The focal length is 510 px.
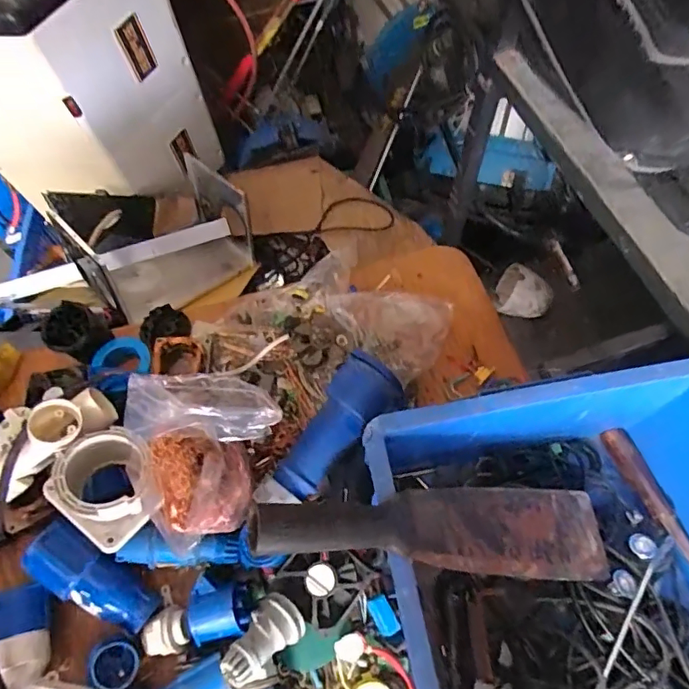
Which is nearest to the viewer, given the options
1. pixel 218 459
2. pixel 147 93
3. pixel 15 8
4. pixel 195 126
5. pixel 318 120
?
pixel 218 459

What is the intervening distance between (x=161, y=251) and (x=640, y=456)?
0.94m

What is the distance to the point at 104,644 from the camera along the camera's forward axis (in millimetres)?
512

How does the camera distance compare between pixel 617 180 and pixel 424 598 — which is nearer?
pixel 424 598

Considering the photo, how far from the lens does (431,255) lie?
31.53 inches

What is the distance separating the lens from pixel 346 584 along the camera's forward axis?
0.54 m

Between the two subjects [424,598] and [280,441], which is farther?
[280,441]

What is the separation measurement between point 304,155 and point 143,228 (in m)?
0.43

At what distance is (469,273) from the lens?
2.568 ft

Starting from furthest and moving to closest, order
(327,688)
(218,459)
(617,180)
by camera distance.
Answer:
(617,180)
(327,688)
(218,459)

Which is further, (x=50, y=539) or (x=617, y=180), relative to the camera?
(x=617, y=180)

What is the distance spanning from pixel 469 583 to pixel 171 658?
32.9cm

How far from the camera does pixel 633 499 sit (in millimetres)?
602

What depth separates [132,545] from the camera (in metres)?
0.55

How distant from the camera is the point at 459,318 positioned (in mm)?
768

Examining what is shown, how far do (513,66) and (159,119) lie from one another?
71.7 centimetres

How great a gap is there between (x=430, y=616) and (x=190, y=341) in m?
0.43

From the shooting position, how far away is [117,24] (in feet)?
2.74

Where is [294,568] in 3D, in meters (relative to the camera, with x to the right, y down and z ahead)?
(-0.054, 0.239, 0.547)

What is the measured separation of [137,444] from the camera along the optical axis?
1.774 feet

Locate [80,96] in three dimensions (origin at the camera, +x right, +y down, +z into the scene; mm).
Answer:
(-494, -463, 959)

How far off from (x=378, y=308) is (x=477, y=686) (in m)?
0.45

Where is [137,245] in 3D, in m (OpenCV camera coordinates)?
(-0.431, -0.206, 1.070)
